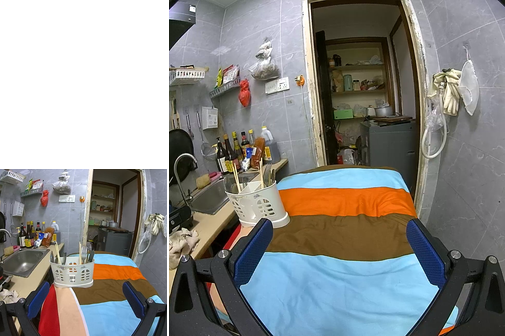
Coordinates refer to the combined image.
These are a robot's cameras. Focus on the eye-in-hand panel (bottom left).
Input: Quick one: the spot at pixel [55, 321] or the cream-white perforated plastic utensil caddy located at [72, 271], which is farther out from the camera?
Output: The cream-white perforated plastic utensil caddy located at [72, 271].
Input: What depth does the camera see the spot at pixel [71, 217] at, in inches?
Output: 35.1 inches.
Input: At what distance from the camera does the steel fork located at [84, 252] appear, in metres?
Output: 0.404 metres.
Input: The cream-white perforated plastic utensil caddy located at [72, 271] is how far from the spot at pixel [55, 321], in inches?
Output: 7.9 inches.
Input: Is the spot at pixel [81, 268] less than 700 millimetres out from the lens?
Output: Yes.
